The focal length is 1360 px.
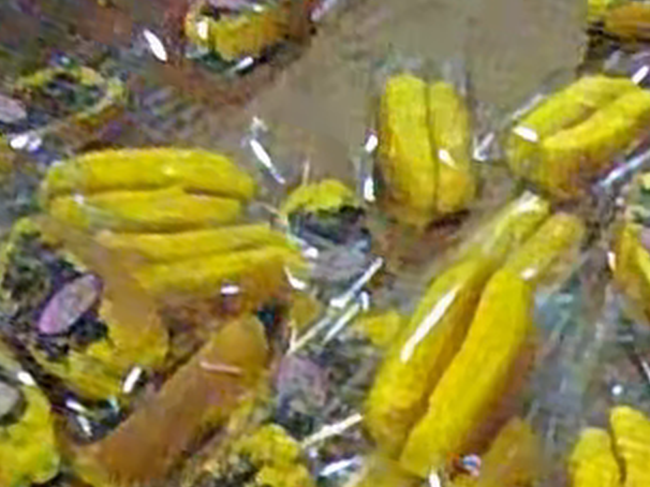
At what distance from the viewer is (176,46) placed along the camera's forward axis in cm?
104.6

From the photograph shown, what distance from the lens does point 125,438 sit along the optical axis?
0.729 meters

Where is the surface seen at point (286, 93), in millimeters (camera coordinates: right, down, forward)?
(-29, -114, 1041)

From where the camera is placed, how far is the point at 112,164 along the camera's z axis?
0.842m

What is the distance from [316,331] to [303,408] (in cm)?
4.9

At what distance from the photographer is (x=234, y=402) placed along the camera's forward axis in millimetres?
746

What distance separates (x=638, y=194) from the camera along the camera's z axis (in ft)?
2.764

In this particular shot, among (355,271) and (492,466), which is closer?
(492,466)

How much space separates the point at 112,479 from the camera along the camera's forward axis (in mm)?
726

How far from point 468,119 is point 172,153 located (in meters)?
0.203

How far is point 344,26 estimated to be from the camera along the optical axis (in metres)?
1.101

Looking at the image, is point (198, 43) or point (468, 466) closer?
point (468, 466)

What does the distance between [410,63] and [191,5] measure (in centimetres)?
17.5

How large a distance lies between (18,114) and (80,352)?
0.278m

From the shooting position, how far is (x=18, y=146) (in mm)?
955

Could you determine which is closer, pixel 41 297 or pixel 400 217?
pixel 41 297

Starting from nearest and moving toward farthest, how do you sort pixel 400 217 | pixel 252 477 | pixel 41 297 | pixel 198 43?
pixel 252 477 → pixel 41 297 → pixel 400 217 → pixel 198 43

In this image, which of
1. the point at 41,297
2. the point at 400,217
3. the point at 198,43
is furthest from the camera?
the point at 198,43

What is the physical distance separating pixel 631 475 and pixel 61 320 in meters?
0.314

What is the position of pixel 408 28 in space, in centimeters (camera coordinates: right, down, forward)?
(6.8, -17.5, 111.0)

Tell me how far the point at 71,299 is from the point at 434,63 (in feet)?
1.426

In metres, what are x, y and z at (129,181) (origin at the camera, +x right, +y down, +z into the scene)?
(-0.116, -0.037, 0.834)

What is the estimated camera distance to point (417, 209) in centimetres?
87.6
